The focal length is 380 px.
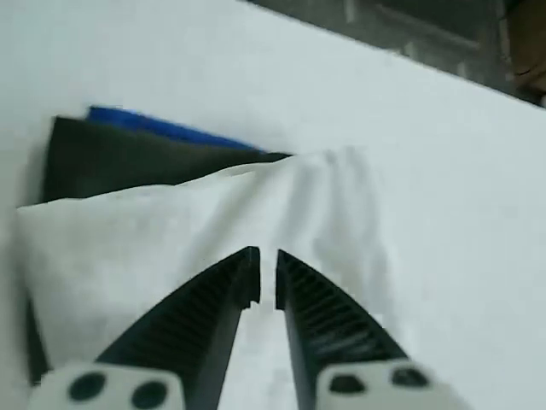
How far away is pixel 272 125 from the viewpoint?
0.28m

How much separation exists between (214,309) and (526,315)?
0.31 m

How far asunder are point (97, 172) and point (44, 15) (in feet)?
0.38

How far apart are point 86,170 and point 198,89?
0.10 meters

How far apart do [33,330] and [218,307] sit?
15.2 cm

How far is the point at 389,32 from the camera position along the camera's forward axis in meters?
1.34

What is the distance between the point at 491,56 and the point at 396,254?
5.121 feet

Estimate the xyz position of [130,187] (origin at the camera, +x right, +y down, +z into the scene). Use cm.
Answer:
(-8.2, -1.0, 20.8)

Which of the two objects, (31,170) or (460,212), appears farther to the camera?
(460,212)

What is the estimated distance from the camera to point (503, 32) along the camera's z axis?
1.57 meters

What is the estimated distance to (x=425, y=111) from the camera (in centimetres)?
32.9

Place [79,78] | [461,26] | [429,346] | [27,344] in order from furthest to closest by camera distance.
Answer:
[461,26], [429,346], [79,78], [27,344]

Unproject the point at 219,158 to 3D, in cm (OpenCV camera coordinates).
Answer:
(-3.7, -2.8, 23.0)

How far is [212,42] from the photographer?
27.4 cm

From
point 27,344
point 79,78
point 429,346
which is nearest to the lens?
point 27,344

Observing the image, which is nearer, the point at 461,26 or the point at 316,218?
the point at 316,218

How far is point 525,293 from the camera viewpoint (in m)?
0.32

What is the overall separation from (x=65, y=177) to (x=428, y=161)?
262 mm

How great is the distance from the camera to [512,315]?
0.31 metres

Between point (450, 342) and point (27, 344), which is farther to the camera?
point (450, 342)

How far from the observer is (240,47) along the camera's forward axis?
28.1 centimetres

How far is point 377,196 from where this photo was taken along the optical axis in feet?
0.96

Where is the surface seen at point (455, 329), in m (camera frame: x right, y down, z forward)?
(0.130, 0.093, 0.289)
